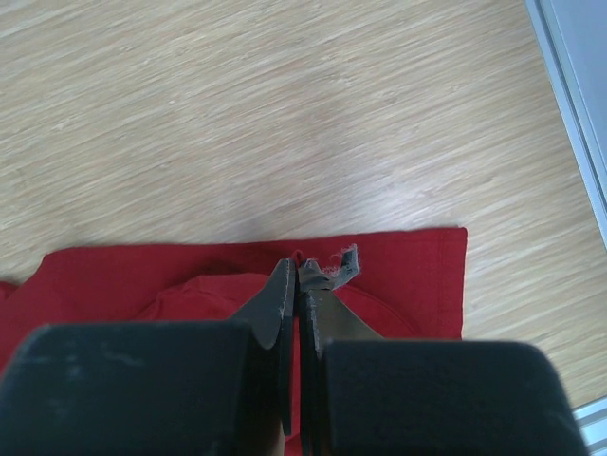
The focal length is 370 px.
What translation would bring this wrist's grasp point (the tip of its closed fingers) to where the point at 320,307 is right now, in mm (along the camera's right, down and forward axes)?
(7, 3, -51)

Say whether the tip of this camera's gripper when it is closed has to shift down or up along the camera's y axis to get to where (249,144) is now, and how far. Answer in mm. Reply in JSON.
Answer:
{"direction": "up", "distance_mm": 93}

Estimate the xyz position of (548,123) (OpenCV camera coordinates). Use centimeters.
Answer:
(22.8, -9.7, 34.4)

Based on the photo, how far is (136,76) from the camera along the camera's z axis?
329 mm

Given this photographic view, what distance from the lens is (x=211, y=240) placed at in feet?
1.12

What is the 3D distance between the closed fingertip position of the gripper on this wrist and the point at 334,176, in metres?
0.20

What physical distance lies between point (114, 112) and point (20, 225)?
0.13 metres

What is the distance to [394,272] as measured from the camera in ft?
1.14

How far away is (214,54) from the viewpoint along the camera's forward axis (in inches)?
12.98

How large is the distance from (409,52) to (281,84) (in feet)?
0.39

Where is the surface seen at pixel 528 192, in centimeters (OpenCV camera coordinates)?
(21.1, -3.3, 34.8)

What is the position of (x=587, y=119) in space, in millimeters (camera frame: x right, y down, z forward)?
(268, -102, 348)

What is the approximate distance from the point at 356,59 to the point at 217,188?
0.17m

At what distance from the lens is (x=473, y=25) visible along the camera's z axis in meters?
0.34

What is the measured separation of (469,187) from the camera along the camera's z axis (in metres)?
0.34

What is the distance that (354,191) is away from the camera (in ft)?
1.12

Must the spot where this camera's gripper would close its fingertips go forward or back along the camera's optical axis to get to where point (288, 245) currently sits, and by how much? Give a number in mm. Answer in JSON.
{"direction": "forward", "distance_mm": 193}

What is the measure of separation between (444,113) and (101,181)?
0.32m

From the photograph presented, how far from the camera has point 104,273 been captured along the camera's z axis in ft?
1.11

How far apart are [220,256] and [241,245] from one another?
0.02 meters

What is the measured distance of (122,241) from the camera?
33.9cm

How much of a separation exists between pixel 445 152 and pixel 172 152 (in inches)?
9.84
